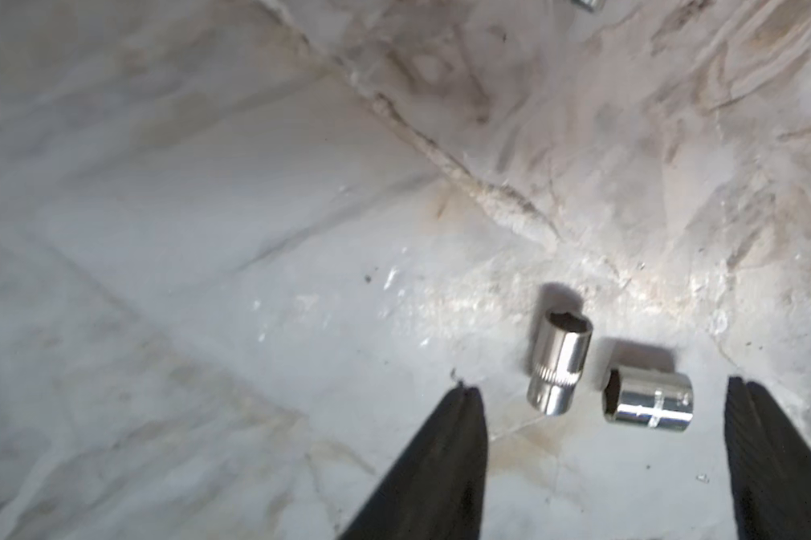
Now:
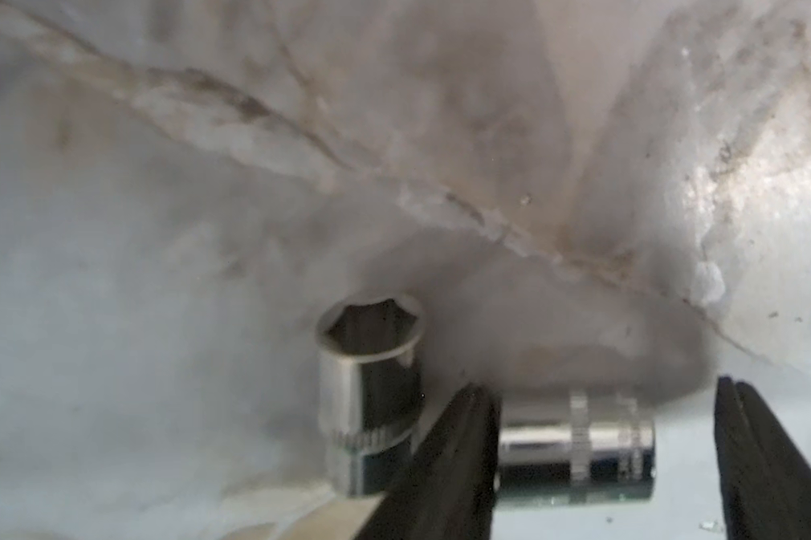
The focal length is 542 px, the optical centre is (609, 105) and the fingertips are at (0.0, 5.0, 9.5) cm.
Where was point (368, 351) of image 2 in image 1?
[575, 331]
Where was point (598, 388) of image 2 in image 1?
[665, 370]
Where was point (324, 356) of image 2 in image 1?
[553, 332]
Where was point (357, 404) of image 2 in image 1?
[568, 358]
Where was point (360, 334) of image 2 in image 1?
[565, 324]
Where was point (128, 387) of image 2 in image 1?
[418, 351]
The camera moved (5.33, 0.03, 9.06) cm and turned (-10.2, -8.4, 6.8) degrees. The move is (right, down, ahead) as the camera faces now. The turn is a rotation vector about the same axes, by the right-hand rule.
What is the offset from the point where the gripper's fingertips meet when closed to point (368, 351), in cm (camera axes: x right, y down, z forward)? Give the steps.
In image 1: (575, 331)
Lens distortion: small
Corrected for the turn = (575, 331) rotated by (10.2, 8.4, -6.8) degrees = (674, 223)
Disparity in x = 674 - 368 = 306 px
Pixels from centre = 674 - 609 = 65 px
Depth = (focal length · move right - pixels from centre · move ahead) / disparity = (542 · 5.33 - 65 · 9.06) / 306 = (2888.86 - 588.9) / 306 = 2299.96 / 306 = 7.5 cm
Right of the camera ≈ -3.3 cm
Down from the camera ≈ 3.2 cm
From the fingertips = (right, down, depth) - fingertips = (-3.3, 3.2, 7.5) - (0.0, 5.0, 9.5) = (-3.3, -1.8, -2.0) cm
If I closed now, would that point be between the fingertips? no
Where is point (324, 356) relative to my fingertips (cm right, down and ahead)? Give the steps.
In image 1: (553, 332)
Lens distortion: small
Corrected for the turn = (553, 332) rotated by (10.2, 8.4, -6.8) degrees = (654, 225)
Disparity in x = 654 - 324 = 330 px
Pixels from centre = 654 - 609 = 45 px
Depth = (focal length · move right - pixels from centre · move ahead) / disparity = (542 · 5.33 - 45 · 9.06) / 330 = (2888.86 - 407.7) / 330 = 2481.16 / 330 = 7.5 cm
Right of the camera ≈ -3.9 cm
Down from the camera ≈ 3.2 cm
From the fingertips = (right, down, depth) - fingertips = (-3.9, 3.2, 7.5) - (0.0, 5.0, 9.5) = (-3.9, -1.8, -2.0) cm
If I closed now, would that point be between the fingertips? no
